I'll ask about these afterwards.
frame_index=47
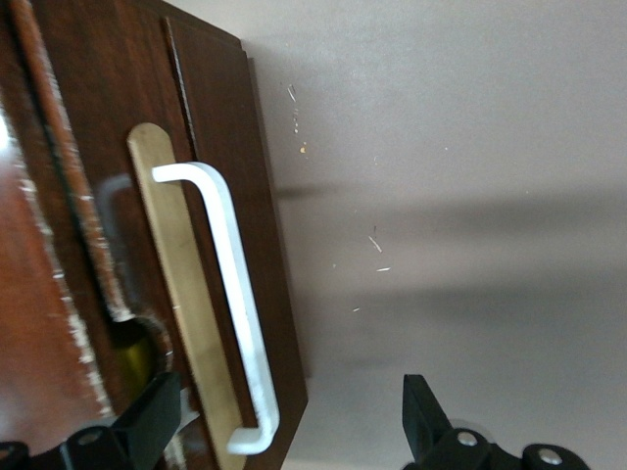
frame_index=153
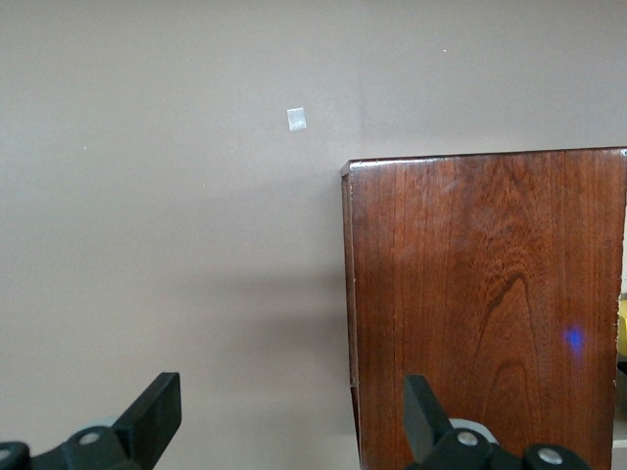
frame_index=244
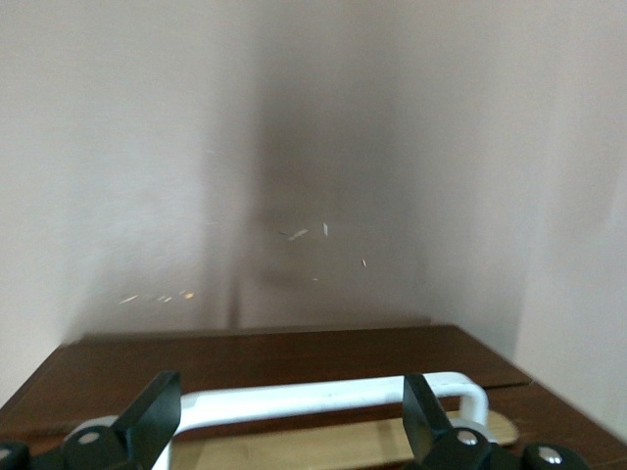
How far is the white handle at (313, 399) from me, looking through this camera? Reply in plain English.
About 17.5 cm.
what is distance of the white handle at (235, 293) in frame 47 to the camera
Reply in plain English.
Close to 18.8 cm.
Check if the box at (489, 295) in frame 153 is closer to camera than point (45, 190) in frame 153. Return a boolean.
True
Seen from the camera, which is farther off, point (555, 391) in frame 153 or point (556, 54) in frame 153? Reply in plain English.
Point (556, 54) in frame 153 is further away.
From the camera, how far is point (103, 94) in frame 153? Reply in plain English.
The camera is 54.1 cm from point (103, 94) in frame 153.
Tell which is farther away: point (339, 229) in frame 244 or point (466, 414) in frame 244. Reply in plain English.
Point (339, 229) in frame 244, it's more distant.
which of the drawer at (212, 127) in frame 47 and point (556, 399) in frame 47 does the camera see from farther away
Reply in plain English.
Point (556, 399) in frame 47, it's more distant.
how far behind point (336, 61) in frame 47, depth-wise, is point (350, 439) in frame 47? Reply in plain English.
The gap is 10.1 cm.
